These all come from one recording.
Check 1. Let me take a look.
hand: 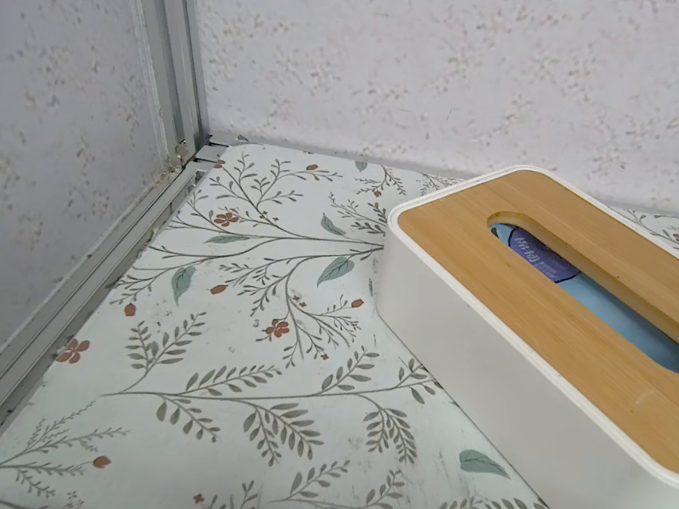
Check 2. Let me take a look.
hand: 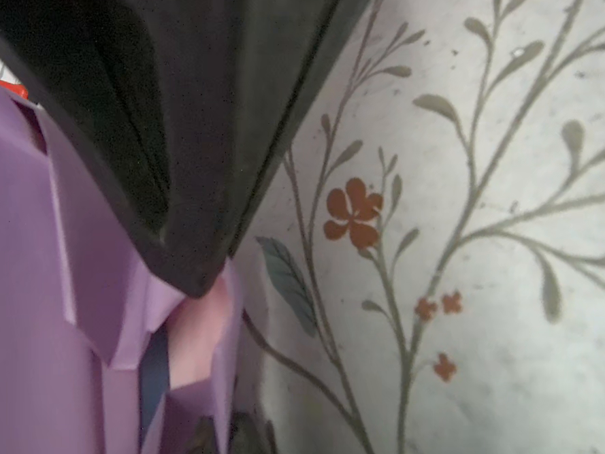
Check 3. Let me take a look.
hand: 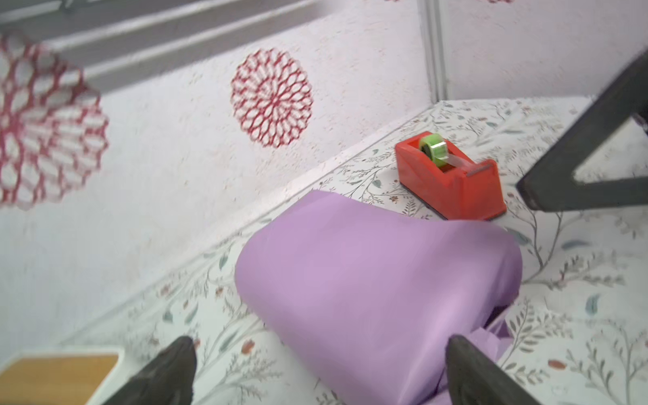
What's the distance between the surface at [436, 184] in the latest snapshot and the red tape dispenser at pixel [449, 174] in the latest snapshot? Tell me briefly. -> Looks like 2.3 centimeters.
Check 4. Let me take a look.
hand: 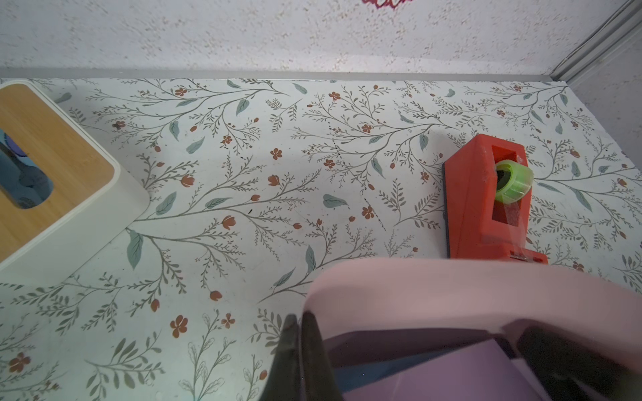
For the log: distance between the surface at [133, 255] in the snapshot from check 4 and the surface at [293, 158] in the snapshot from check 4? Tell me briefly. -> Close to 20.4 centimeters.
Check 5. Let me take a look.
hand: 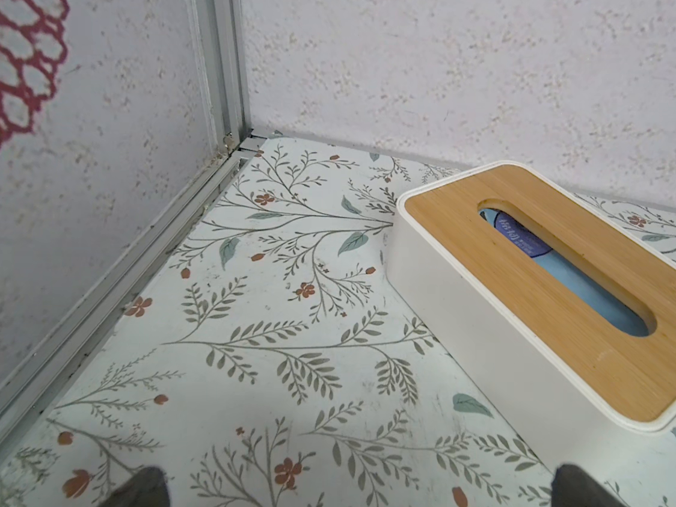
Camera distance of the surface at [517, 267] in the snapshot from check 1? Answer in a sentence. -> I'd say 22.3 centimeters.
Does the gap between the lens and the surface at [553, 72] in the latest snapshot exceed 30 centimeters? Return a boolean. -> True
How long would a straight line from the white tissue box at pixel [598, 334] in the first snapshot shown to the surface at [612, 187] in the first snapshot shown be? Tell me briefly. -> Estimated: 24.4 centimeters.
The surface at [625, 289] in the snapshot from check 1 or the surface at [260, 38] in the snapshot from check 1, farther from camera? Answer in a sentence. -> It would be the surface at [260, 38] in the snapshot from check 1.
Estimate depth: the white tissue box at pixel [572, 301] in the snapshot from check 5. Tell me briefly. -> Estimated at 19.0 centimeters.
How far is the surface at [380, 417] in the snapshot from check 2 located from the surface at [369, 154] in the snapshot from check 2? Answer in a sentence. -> I get 4.8 centimeters.
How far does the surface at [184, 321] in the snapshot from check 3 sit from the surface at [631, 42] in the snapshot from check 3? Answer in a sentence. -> That's roughly 80.7 centimeters.
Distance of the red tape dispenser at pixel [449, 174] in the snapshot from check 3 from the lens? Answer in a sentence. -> The depth is 31.8 centimeters.
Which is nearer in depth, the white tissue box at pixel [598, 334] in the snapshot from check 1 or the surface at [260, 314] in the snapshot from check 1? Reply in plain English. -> The white tissue box at pixel [598, 334] in the snapshot from check 1.
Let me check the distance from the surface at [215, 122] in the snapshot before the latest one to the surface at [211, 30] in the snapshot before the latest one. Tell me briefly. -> Looks like 14.0 centimeters.
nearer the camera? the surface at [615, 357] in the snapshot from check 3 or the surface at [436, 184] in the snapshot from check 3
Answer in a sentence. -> The surface at [615, 357] in the snapshot from check 3 sits closer.
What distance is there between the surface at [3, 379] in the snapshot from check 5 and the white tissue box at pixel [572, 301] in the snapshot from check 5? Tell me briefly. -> About 33.2 centimeters, straight-line.
